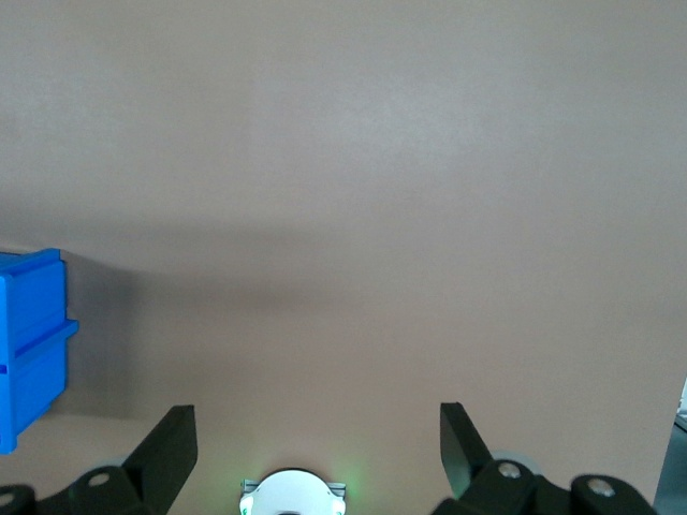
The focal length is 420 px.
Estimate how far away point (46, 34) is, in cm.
57.9
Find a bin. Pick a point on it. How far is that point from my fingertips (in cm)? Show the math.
Where the fingertips would meet: at (318, 410), depth: about 16.4 cm
Bin: at (32, 334), depth: about 58.9 cm
Forward = object depth - fingertip depth = 58.9 - 16.4 = 42.5 cm
Right of the fingertips: about -43.8 cm
Down from the fingertips: about 4.8 cm
Distance = sqrt(forward^2 + right^2 + down^2) = sqrt(42.5^2 + (-43.8)^2 + 4.8^2) = 61.2 cm
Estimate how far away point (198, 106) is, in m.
0.61
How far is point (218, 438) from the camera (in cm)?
72.7
